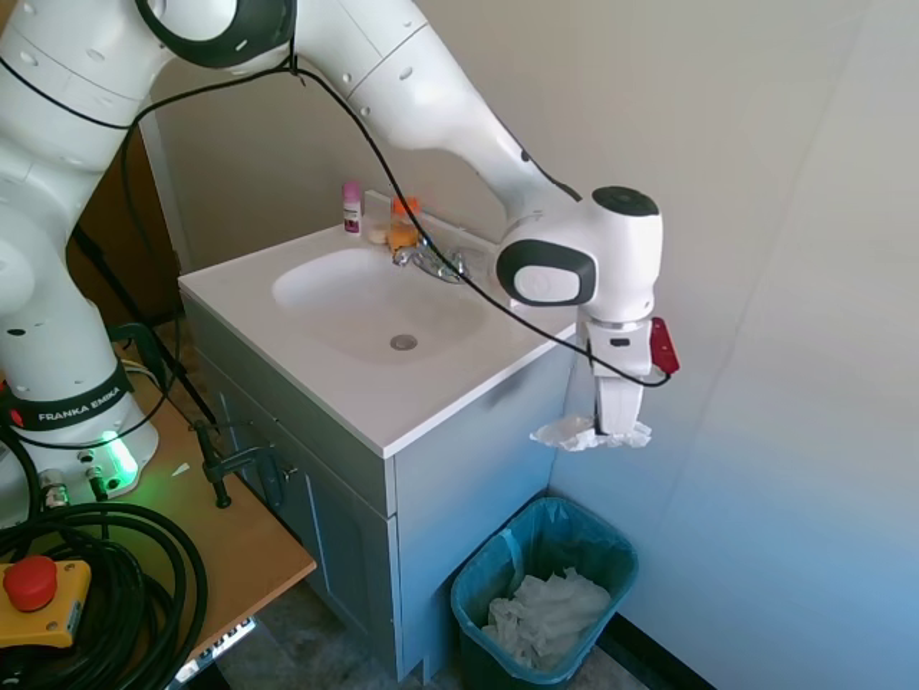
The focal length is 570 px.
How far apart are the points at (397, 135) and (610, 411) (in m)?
0.37
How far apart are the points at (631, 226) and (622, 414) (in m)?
0.21
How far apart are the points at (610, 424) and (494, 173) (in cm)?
31.9
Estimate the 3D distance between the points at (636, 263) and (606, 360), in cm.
10.6
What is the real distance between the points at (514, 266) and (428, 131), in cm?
16.0
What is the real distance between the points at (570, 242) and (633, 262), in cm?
6.8
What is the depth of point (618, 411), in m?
0.63
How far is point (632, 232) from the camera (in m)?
0.56
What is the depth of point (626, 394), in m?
0.62
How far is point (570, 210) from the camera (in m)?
0.59
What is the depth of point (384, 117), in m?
0.52
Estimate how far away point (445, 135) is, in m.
0.57
